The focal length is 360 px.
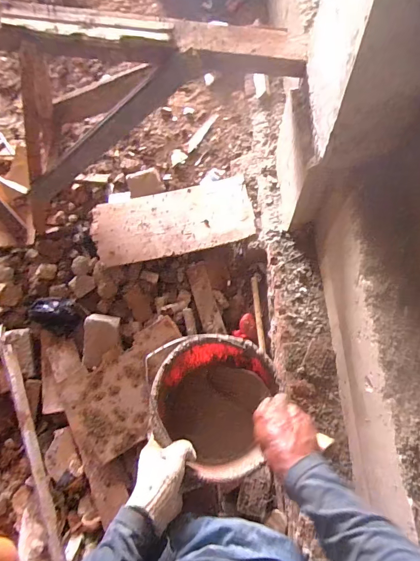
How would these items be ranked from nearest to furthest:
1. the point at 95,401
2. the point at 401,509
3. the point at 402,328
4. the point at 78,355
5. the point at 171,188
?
the point at 401,509, the point at 402,328, the point at 95,401, the point at 78,355, the point at 171,188

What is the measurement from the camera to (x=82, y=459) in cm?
131.9

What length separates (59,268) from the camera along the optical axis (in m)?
1.65

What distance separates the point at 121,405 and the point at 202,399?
2.284ft

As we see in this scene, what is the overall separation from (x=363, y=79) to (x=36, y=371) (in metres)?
1.45

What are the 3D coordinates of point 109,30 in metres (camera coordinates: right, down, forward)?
(-0.278, -0.689, 1.082)

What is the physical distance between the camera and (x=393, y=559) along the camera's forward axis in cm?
34.0

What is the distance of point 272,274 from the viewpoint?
1.33m

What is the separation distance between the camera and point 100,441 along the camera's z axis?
130.6cm

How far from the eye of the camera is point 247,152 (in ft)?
5.47

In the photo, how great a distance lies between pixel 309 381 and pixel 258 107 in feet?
4.19

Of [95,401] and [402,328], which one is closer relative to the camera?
[402,328]

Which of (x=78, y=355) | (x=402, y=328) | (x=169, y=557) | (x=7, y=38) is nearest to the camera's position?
(x=169, y=557)

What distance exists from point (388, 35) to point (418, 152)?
250 millimetres

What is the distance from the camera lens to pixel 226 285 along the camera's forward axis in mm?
1507

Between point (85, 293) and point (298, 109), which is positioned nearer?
point (298, 109)

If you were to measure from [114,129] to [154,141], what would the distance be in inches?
7.21

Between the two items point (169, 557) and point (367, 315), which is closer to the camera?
point (169, 557)

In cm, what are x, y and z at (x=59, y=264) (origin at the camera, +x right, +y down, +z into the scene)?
(-67.2, -6.5, 164.0)

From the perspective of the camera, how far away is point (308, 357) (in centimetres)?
114.3

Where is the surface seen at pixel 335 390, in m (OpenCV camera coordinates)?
(0.396, 0.345, 1.096)

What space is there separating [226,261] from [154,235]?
32.2cm

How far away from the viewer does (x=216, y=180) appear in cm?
162.4
